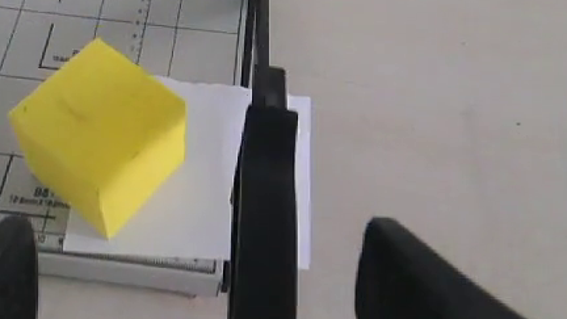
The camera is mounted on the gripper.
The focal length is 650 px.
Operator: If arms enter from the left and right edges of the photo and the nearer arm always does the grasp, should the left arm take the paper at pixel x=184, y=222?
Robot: yes
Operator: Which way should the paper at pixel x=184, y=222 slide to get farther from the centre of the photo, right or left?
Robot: left
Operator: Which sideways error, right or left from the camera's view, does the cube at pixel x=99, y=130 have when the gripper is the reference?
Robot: left
